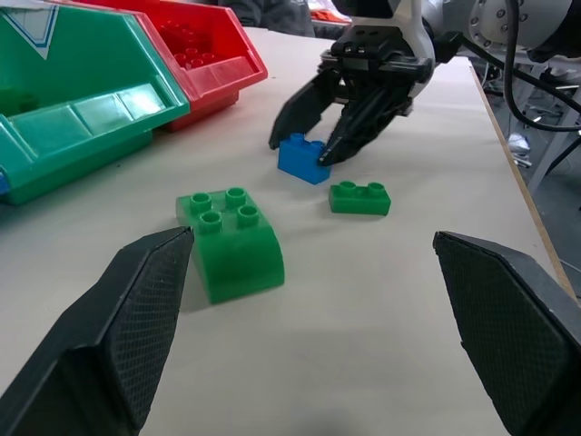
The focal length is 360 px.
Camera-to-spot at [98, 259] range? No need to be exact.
In this image, the depth of the spot at [98, 259] is roughly 154 millimetres.
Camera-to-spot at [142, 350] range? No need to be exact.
In this image, the depth of the spot at [142, 350] is roughly 68 millimetres.
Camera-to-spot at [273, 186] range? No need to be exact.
In this image, the depth of the spot at [273, 186] is roughly 220 millimetres.
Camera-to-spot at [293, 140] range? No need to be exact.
In this image, the depth of the spot at [293, 140] is roughly 228 millimetres.
